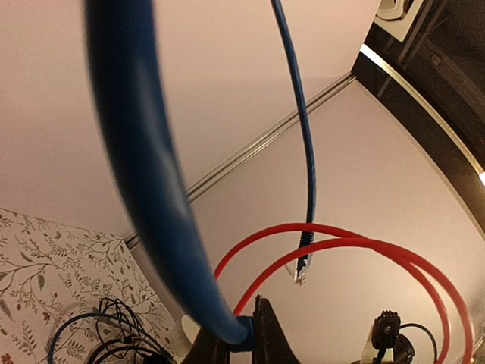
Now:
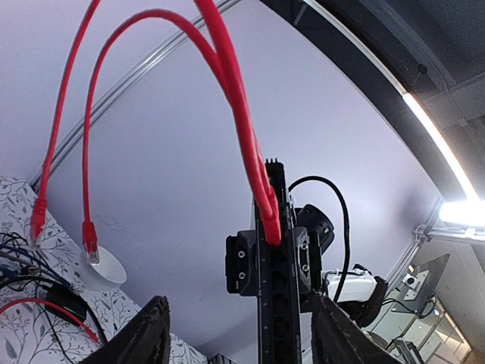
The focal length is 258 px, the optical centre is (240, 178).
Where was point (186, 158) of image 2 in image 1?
[286, 245]
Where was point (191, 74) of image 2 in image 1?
[297, 162]
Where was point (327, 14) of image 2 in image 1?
[410, 89]
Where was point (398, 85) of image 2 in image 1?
[476, 163]
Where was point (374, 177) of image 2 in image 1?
[452, 272]
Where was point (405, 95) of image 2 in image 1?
[481, 173]
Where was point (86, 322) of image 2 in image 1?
out of view
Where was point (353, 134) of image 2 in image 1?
[439, 230]
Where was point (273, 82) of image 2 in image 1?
[373, 176]
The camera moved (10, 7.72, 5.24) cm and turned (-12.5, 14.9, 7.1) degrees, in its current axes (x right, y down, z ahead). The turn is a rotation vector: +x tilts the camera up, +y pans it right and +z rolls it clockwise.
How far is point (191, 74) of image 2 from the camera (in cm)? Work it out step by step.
In image 1: (297, 162)
Lens distortion: too large to triangulate
Depth by eye ~ 70.9 cm
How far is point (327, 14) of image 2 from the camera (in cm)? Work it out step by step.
In image 1: (410, 89)
Lens distortion: too large to triangulate
Depth by eye ~ 171.4 cm
